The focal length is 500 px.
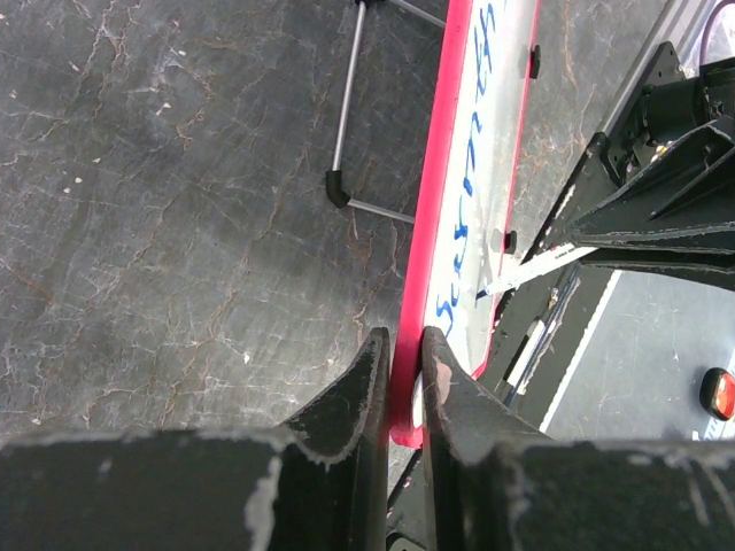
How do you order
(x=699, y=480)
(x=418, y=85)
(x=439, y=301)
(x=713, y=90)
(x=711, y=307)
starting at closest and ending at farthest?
(x=699, y=480)
(x=439, y=301)
(x=418, y=85)
(x=713, y=90)
(x=711, y=307)

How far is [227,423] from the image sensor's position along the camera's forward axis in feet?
1.016

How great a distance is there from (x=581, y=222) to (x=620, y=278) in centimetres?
34.7

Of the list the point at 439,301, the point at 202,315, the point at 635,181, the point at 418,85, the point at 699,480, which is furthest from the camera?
the point at 418,85

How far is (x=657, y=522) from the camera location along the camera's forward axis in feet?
0.100

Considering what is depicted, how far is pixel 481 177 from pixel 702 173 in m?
0.103

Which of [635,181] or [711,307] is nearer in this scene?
[635,181]

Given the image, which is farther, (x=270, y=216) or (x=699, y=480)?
(x=270, y=216)

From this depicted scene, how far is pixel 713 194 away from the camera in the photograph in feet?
0.676

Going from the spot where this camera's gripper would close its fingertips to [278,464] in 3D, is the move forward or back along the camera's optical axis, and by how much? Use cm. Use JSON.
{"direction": "back", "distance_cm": 11.3}

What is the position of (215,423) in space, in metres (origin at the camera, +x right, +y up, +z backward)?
(-0.090, -0.088, -0.306)

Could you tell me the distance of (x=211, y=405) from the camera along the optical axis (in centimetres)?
30.4

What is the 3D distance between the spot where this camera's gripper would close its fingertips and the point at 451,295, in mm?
28

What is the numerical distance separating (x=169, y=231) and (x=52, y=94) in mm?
83

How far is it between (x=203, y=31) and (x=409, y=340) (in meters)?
0.248

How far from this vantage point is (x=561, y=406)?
1.582 ft

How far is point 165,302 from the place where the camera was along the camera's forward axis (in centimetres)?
28.8

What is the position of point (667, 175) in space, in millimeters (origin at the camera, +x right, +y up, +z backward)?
(142, 48, -223)

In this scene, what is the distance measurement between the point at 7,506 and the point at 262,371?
0.950ft

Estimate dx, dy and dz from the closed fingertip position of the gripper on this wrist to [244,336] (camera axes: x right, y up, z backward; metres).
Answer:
(-0.087, -0.019, -0.163)

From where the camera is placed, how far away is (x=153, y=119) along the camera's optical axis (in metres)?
0.280

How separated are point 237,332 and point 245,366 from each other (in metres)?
0.022

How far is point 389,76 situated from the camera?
1.179 feet

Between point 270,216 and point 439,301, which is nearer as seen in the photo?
point 439,301

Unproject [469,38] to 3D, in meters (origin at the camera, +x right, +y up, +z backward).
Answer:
(0.028, 0.066, -0.135)

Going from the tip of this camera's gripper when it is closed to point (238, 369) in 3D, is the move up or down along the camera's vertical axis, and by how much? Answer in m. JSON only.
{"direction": "down", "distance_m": 0.038}

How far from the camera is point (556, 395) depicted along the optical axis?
477mm
